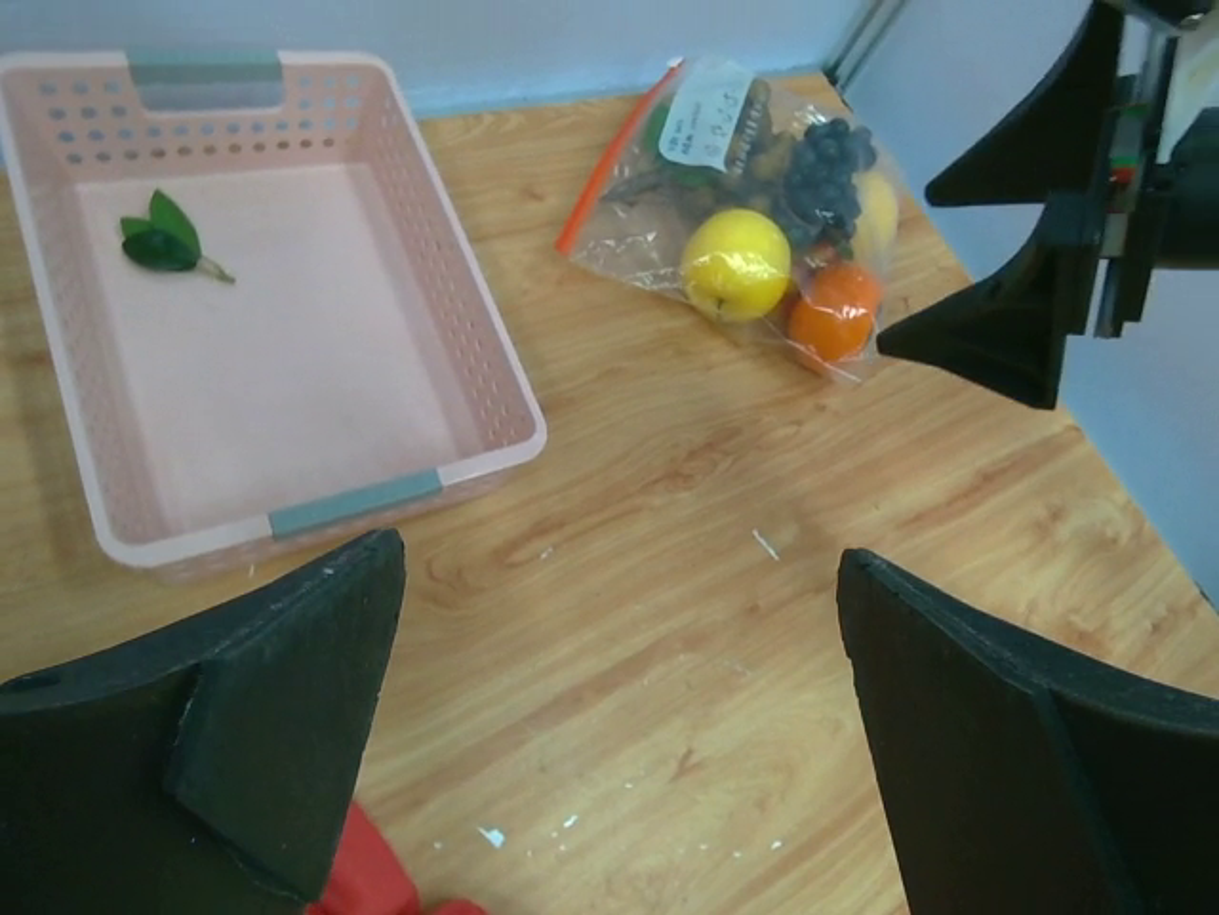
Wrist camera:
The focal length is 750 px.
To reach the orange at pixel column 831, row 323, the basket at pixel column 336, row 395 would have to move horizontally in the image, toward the right.
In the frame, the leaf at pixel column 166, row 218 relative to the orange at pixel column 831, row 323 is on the left.
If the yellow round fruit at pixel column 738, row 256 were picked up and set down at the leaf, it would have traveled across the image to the left.
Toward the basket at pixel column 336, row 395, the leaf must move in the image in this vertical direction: down.
